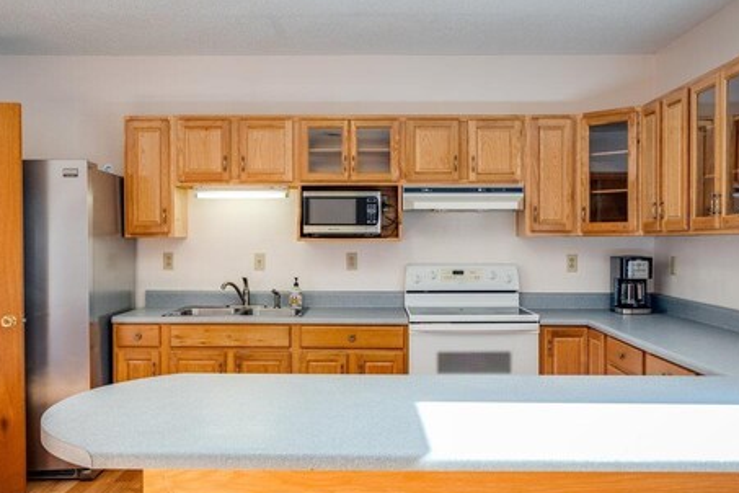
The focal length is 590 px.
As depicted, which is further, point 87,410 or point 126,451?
point 87,410

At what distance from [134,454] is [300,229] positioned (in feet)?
8.42

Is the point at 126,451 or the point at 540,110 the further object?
the point at 540,110

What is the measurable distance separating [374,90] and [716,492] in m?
3.21

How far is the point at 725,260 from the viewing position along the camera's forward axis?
10.3ft

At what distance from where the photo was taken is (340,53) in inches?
157

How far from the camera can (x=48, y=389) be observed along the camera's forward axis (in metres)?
3.28

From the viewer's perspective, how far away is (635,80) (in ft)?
13.1

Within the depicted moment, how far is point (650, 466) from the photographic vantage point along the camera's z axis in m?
1.20

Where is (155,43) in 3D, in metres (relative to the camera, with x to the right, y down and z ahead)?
(-1.35, -1.29, 3.76)

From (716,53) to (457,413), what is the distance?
2.83 m

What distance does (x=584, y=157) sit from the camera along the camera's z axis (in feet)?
12.0

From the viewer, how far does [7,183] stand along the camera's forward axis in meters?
2.99

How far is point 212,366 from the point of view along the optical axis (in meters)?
3.58

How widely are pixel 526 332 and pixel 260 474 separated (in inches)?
96.1

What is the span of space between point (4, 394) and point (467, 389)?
8.33 ft

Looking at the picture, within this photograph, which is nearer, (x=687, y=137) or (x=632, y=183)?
(x=687, y=137)

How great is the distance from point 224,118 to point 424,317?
1.76 m

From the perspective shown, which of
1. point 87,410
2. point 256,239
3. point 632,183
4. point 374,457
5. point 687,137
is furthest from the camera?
point 256,239

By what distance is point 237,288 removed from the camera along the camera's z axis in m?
3.94

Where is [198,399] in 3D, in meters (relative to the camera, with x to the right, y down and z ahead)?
(-0.46, 0.41, 1.61)

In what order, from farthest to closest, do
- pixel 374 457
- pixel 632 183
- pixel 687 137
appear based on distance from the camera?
pixel 632 183
pixel 687 137
pixel 374 457

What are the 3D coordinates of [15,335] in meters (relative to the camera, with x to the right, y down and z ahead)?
(-1.79, 0.45, 3.04)
